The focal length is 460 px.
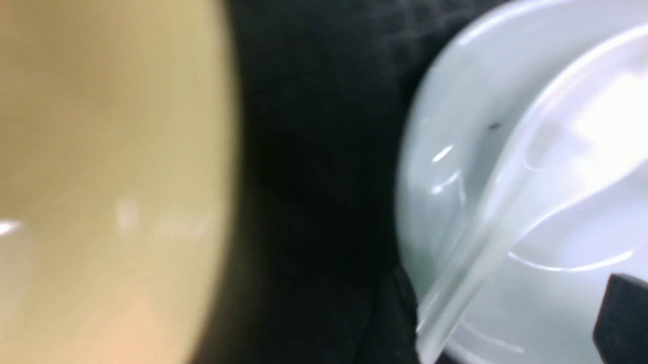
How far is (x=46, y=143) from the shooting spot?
0.177m

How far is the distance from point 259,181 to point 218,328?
0.066m

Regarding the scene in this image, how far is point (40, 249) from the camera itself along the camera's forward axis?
0.184m

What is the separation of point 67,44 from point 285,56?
0.078 metres

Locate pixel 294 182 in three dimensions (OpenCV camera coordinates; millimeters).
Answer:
(-16, -3, 182)

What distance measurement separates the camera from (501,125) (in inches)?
6.38

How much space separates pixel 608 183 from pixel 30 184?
0.219m

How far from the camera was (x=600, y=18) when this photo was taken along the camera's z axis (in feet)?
0.524

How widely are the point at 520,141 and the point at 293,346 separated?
0.122 m

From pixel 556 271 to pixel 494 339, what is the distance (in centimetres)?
3.5

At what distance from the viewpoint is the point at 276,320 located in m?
0.193

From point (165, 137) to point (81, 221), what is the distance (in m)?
0.049

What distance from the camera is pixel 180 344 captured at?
196 mm

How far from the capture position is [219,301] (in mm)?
194

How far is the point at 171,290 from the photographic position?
193 millimetres

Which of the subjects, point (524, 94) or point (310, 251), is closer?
point (524, 94)

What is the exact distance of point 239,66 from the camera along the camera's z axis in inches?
6.84

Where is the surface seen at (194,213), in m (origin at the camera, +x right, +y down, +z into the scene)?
(-0.057, 0.009, 0.188)

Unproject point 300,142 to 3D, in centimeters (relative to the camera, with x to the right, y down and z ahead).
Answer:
(-1.3, -1.9, 17.8)
